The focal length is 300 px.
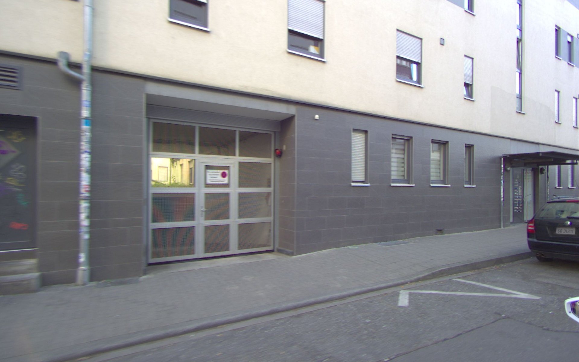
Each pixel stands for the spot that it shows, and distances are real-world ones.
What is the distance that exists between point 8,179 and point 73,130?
3.82ft

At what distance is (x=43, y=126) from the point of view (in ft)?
14.8

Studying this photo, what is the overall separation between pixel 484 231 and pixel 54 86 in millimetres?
11370

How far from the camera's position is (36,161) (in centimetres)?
450

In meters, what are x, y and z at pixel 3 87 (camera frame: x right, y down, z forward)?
(-4.15, -1.32, 4.27)

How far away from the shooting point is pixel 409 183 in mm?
8708

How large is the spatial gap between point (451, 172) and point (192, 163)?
807 centimetres

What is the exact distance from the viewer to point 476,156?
10.4 metres

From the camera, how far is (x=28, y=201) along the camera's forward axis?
183 inches

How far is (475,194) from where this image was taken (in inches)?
409

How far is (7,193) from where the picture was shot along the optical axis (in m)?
4.53

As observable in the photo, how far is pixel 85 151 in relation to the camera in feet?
15.5

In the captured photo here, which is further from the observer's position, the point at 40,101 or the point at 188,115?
the point at 188,115

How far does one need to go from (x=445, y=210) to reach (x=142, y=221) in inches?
343

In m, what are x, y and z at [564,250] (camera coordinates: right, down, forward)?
(5.39, 1.28, 5.87)

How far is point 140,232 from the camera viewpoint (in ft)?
18.9

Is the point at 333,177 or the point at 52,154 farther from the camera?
the point at 333,177

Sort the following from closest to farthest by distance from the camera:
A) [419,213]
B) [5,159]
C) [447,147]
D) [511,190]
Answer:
[5,159], [419,213], [447,147], [511,190]

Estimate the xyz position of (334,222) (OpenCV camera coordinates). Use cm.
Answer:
(104, 91, 728)

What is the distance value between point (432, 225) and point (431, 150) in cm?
234

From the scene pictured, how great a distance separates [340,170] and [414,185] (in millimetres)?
2752

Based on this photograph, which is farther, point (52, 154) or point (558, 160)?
point (558, 160)

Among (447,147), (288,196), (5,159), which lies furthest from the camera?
(447,147)
